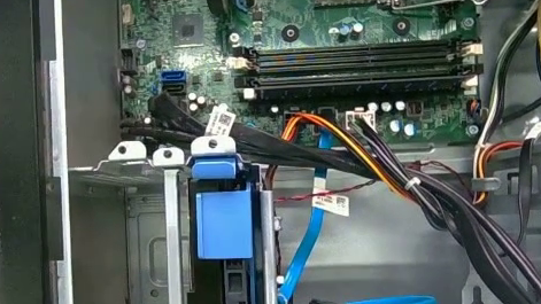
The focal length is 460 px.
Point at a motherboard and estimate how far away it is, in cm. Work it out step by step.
Pixel: (272, 22)
Edge pixels: (121, 34), (478, 34)
Apparent size = 478 - 121 = 357 px
True size ~ 24.4 cm
Depth = focal length * true size / apparent size = 460 * 24.4 / 357 = 31.4 cm
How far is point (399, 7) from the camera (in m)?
0.30
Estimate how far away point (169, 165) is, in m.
0.18
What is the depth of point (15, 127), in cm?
16.8
